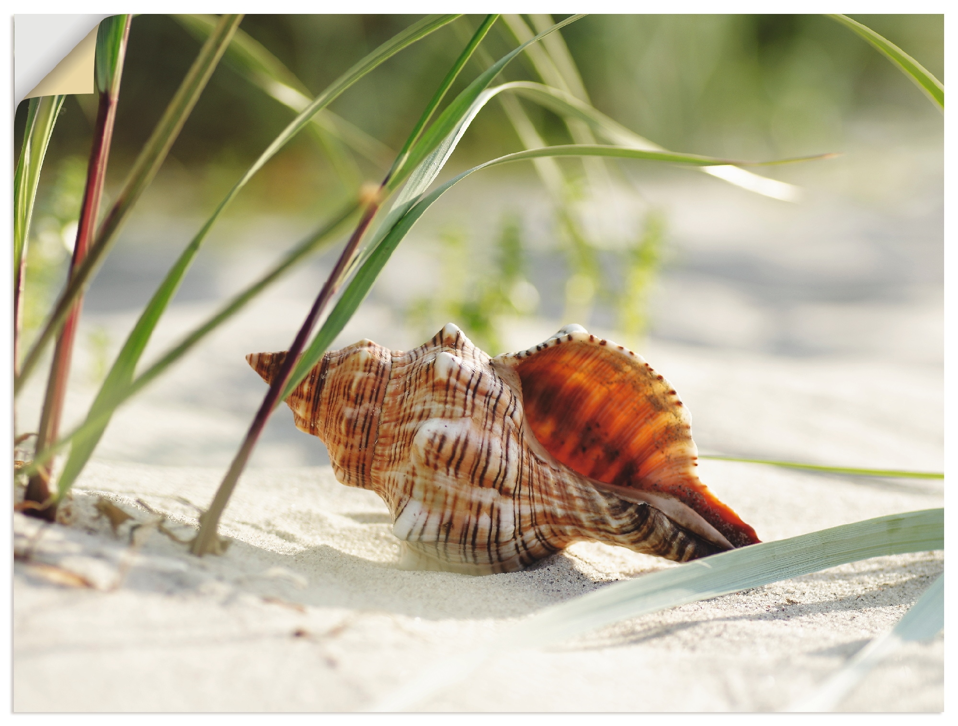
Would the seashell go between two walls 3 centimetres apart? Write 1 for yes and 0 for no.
0
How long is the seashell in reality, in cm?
11.0 centimetres
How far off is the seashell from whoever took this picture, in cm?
20.0 centimetres
